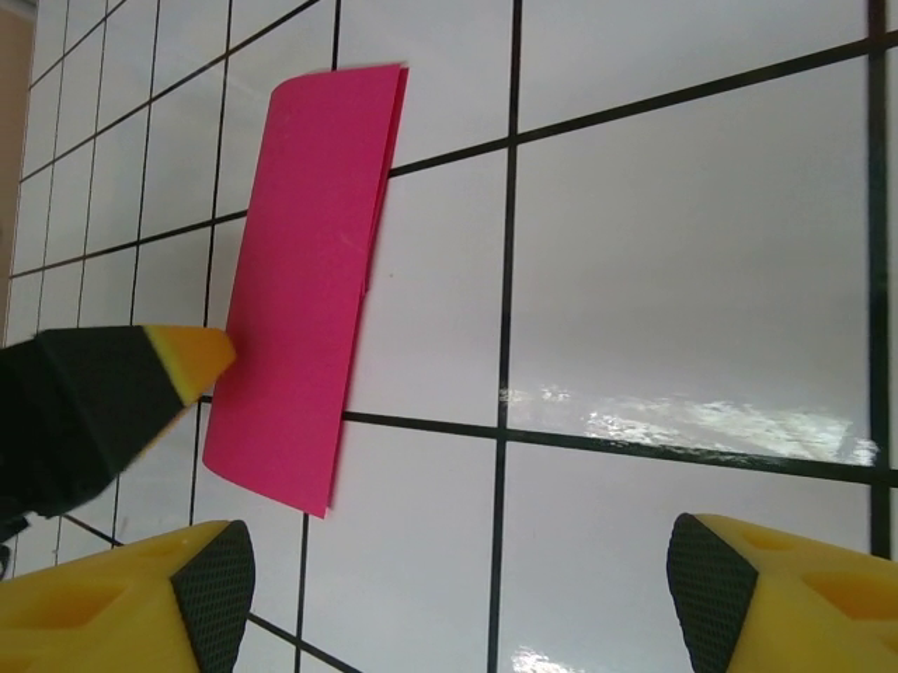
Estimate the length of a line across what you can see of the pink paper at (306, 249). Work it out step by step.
Real span: about 19.9 cm
Edge pixels: (263, 494), (339, 72)
Apparent span = sqrt((339 - 263)^2 + (494 - 72)^2) = 429 px
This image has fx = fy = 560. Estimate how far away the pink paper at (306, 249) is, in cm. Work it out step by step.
Distance = focal length * real span / apparent span = 560 * 19.9 / 429 = 26.0 cm
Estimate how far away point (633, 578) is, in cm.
15.3
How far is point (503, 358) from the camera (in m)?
0.19
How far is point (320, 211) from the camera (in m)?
0.25
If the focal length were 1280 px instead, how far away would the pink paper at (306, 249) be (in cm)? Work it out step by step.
Distance = focal length * real span / apparent span = 1280 * 19.9 / 429 = 59.4 cm
